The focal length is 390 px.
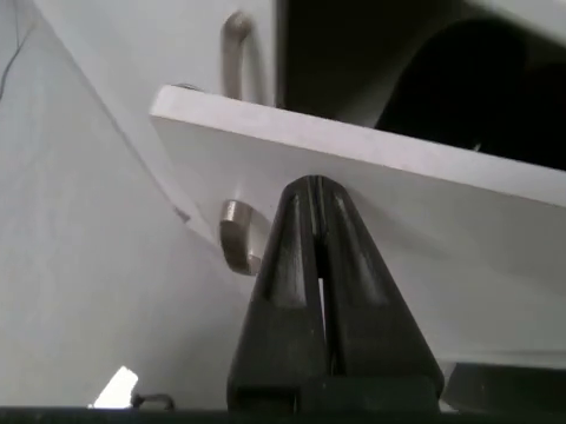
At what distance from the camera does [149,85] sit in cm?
37.3

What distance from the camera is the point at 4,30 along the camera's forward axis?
1.22m

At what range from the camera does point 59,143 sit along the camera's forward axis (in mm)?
1106

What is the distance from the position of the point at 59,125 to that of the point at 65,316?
0.55m

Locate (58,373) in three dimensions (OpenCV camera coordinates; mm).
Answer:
(-533, 385, 919)

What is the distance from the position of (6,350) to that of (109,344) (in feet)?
0.81

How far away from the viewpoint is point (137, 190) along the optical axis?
1.06 metres

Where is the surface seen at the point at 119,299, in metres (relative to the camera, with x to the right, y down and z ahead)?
(-0.411, 0.221, 0.977)

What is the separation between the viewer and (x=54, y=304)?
38.27 inches

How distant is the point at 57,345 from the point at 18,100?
729 millimetres

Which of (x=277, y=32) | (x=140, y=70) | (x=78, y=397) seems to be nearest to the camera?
(x=277, y=32)

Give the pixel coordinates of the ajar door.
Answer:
[443,153]

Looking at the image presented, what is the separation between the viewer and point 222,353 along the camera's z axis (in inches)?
37.12

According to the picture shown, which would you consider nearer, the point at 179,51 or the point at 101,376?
the point at 179,51

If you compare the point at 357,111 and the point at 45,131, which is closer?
the point at 357,111

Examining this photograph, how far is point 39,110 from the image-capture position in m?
1.14

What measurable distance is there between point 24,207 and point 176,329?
53.9 centimetres

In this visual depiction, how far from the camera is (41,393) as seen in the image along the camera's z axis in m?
0.91
